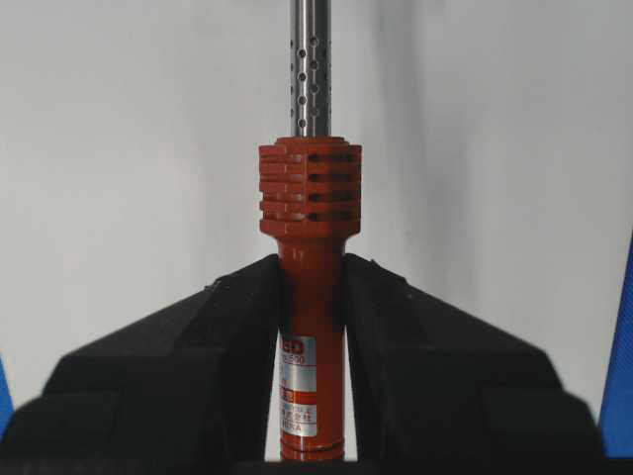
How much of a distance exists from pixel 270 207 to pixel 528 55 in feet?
0.35

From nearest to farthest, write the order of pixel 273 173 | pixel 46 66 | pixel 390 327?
1. pixel 390 327
2. pixel 273 173
3. pixel 46 66

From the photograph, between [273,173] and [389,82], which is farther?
[389,82]

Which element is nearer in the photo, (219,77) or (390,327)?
(390,327)

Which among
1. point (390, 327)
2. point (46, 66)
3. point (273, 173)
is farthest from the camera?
point (46, 66)

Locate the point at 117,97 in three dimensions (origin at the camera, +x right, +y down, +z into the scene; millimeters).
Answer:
(-62, -47, 204)

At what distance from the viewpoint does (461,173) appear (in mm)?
214

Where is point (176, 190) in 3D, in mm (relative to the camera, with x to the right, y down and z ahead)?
(-45, -19, 215)

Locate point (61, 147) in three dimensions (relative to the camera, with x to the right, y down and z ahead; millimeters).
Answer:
(-82, -32, 209)

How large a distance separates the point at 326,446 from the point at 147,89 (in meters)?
0.12

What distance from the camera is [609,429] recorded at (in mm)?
253

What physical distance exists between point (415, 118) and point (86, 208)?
0.11 meters

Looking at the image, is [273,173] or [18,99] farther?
[18,99]

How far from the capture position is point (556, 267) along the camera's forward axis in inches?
8.95

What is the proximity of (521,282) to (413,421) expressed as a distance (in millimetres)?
169

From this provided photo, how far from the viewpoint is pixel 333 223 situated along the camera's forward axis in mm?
145

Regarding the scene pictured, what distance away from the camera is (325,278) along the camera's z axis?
0.491 feet

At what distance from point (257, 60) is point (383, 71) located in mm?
40

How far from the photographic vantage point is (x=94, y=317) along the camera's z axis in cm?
23.2

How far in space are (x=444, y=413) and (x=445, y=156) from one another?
0.15m

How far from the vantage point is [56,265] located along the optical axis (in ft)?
0.74

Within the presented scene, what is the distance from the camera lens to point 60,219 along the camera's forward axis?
0.22m

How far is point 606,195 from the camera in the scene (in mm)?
218
